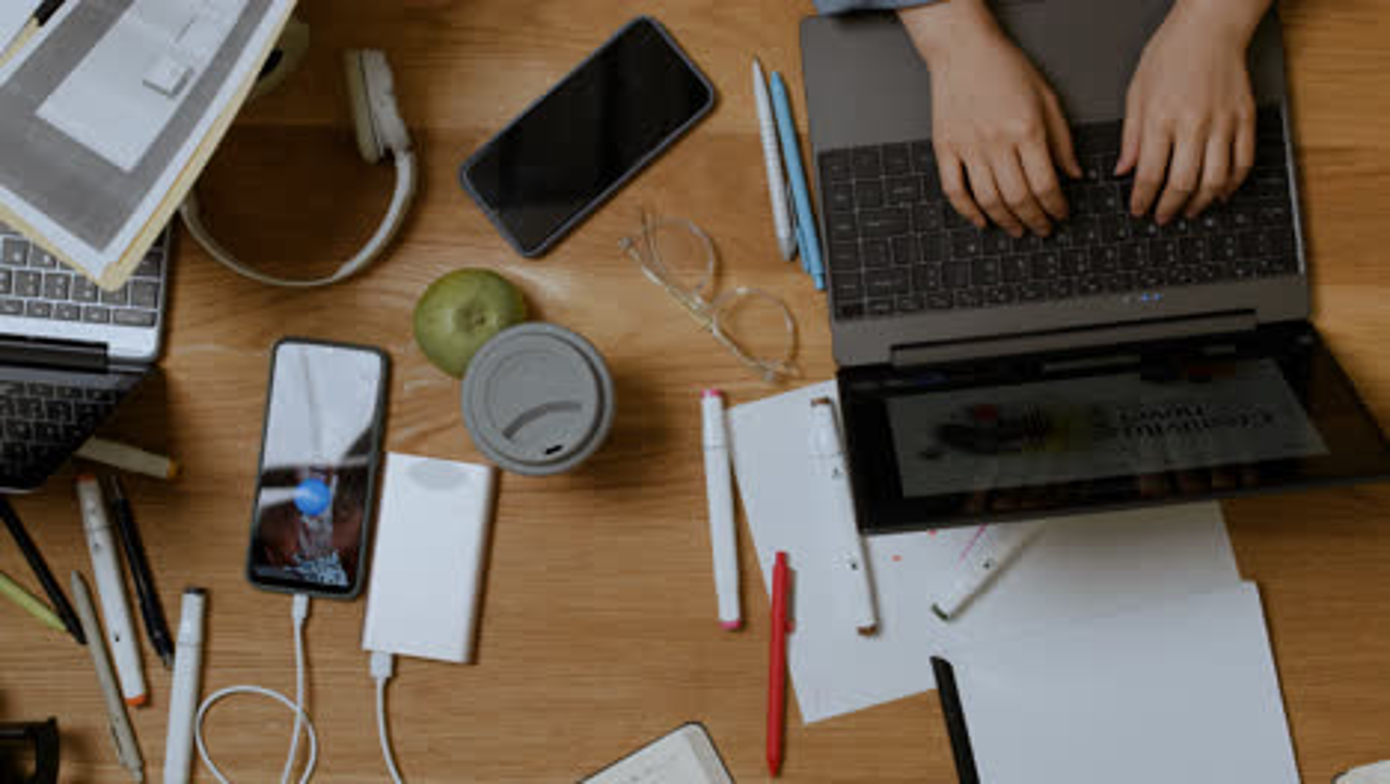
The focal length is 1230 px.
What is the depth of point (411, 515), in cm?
75.8
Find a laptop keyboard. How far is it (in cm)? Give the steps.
Position in the image: (1064, 265)
Opposite edges: (833, 242), (1290, 224)
Size in pixels = sqrt((1290 - 833)^2 + (242 - 224)^2) = 457 px
Actual size ≈ 27.4 cm
Depth = focal length * actual size / size in pixels = 1230 * 27.4 / 457 = 73.7 cm
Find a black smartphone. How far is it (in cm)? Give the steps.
Position in the image: (319, 467)
Opposite edges: (301, 592), (331, 343)
Size in pixels = sqrt((331 - 301)^2 + (592 - 343)^2) = 251 px
Actual size ≈ 15.7 cm
Depth = focal length * actual size / size in pixels = 1230 * 15.7 / 251 = 76.9 cm
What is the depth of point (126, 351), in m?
0.767
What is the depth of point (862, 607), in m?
0.743
